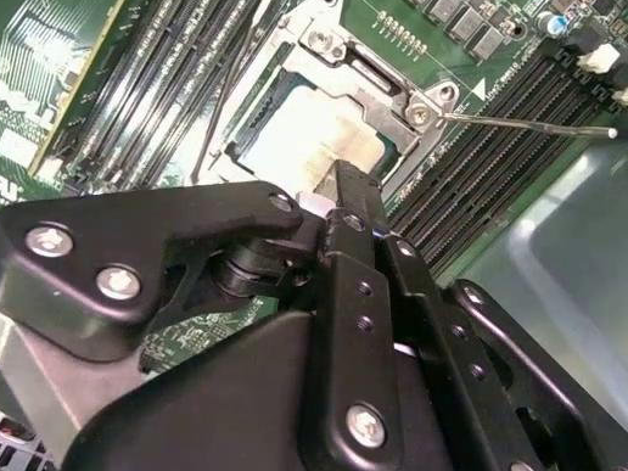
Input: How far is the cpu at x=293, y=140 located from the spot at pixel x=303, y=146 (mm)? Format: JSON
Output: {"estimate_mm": 4}
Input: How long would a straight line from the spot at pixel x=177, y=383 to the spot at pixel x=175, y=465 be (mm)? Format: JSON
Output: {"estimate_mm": 12}
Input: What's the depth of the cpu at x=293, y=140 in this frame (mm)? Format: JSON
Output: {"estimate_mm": 184}
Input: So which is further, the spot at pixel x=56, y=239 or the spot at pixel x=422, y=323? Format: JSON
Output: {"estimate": "spot at pixel x=422, y=323"}
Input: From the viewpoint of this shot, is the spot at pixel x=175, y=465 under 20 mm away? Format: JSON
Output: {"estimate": false}
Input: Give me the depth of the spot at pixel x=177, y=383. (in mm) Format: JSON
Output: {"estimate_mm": 65}
